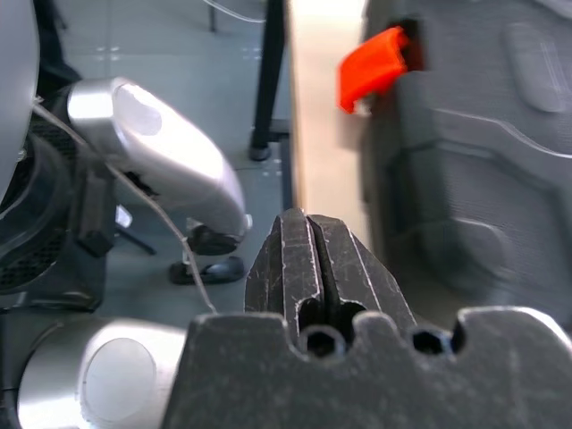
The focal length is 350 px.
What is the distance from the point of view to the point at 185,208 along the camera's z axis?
46.8cm

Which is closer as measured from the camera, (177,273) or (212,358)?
(212,358)

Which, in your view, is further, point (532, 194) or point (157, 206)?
point (157, 206)

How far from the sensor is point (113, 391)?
10.38 inches

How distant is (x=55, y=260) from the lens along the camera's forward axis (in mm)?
272

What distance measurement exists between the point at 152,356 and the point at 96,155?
18.6 cm

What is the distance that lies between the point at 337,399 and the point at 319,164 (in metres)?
0.162

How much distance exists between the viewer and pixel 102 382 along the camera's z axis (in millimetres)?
264

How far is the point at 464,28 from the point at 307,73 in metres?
0.090

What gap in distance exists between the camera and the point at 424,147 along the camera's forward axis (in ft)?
0.502

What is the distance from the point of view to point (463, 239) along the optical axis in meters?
0.133

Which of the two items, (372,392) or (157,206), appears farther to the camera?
(157,206)

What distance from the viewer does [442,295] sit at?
0.138 meters

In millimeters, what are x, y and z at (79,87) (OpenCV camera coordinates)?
(-184, -113, 320)

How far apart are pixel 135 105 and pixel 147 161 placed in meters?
0.055

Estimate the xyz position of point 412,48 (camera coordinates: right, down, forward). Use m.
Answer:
(0.066, -0.083, 0.179)

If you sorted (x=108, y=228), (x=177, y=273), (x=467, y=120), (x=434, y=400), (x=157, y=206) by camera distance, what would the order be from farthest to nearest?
(x=177, y=273) → (x=157, y=206) → (x=108, y=228) → (x=467, y=120) → (x=434, y=400)

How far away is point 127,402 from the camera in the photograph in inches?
10.30

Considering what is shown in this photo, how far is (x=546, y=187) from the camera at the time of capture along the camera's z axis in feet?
0.488

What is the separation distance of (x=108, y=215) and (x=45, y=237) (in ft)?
0.171

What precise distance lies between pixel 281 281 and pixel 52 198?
27.2cm

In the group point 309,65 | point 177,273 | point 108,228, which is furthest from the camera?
point 177,273

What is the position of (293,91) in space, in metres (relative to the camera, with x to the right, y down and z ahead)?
(0.007, -0.075, 0.222)
